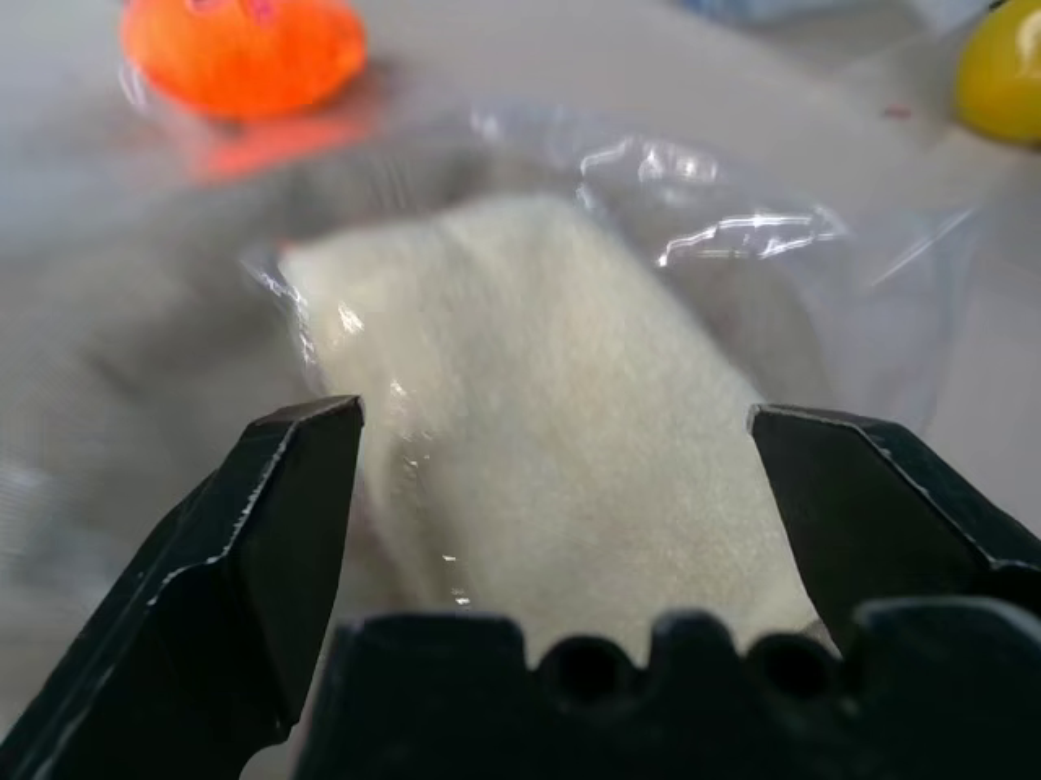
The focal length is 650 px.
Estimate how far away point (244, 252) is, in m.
0.16
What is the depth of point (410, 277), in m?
0.15
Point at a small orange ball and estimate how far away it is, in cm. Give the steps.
Pixel: (230, 57)
Edges: (129, 59), (365, 59)
Apparent size = 365 - 129 = 236 px
Real size ≈ 9.2 cm
Depth = focal length · real size / apparent size = 650 · 9.2 / 236 = 25.3 cm
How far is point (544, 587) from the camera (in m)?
0.12
